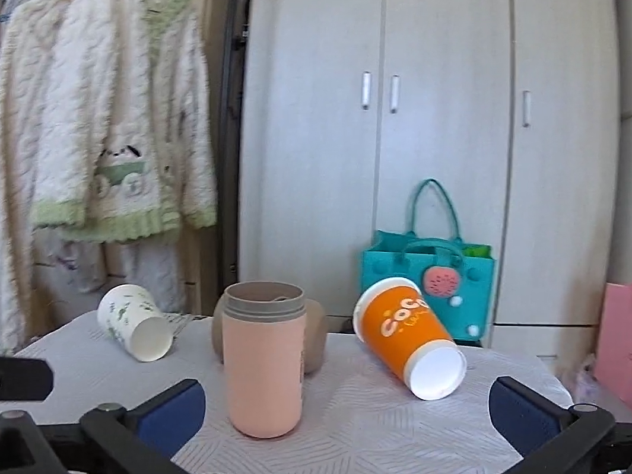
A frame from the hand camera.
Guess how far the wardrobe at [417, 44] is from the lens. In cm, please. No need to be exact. 102 centimeters
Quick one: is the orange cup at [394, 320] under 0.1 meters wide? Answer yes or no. yes
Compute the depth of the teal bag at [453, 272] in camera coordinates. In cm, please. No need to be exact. 93 centimeters
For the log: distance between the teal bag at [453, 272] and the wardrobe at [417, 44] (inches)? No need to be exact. 24 inches
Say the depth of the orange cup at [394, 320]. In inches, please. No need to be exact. 17 inches
